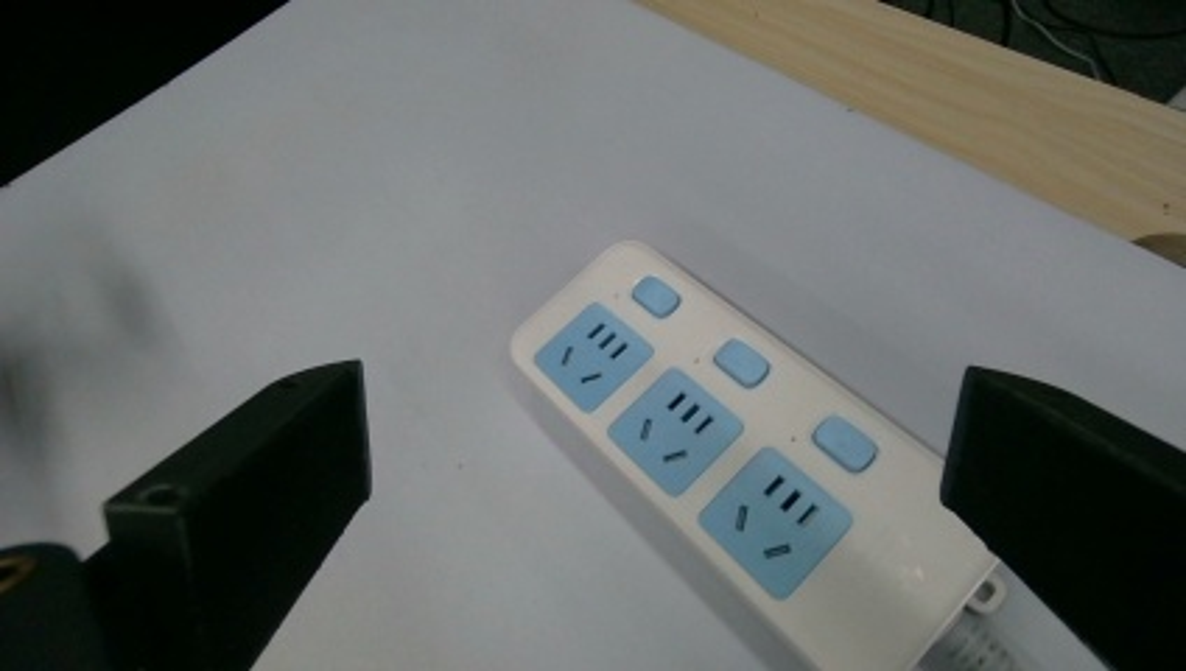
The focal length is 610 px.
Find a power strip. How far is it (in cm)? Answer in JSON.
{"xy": [742, 462], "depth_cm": 19.2}
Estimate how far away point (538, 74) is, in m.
0.35
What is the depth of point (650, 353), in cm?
21.8
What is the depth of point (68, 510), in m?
0.28
